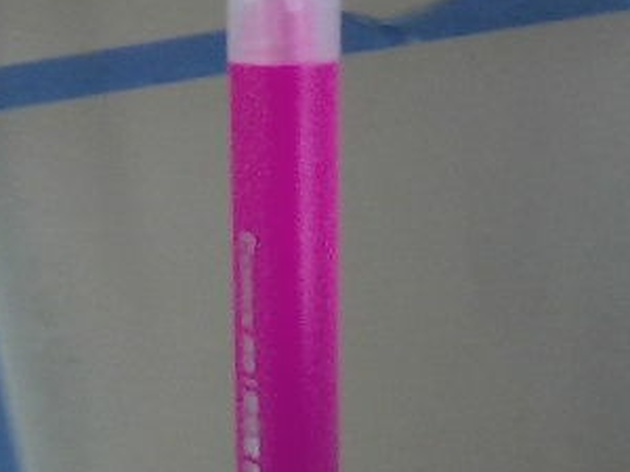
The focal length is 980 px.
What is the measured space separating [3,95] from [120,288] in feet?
0.18

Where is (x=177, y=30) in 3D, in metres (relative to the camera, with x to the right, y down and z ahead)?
(-0.031, -0.047, 0.220)

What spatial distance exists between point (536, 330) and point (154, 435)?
0.10 meters

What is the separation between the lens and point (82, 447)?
242 mm

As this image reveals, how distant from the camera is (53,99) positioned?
0.729ft

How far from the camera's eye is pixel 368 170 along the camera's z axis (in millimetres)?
229

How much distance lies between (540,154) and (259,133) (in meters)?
0.12

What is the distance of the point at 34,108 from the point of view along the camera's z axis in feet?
0.73

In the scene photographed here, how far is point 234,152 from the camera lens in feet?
0.44

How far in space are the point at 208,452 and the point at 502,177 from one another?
98 mm

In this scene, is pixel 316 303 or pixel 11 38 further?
pixel 11 38

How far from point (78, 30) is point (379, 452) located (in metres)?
0.12

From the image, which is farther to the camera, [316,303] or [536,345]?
[536,345]

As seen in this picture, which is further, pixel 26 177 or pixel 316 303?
pixel 26 177

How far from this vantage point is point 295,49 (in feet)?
0.42

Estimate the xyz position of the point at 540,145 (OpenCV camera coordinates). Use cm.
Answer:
(5.1, -2.1, 22.9)

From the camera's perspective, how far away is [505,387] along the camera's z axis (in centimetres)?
24.2

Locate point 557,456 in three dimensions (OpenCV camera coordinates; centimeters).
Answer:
(5.9, 5.4, 24.7)

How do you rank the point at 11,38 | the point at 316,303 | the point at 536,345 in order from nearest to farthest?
the point at 316,303 < the point at 11,38 < the point at 536,345

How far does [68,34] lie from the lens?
0.22 metres

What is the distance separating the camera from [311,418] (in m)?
0.14

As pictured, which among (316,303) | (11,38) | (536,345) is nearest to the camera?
(316,303)

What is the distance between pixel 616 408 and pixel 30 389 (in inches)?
5.62
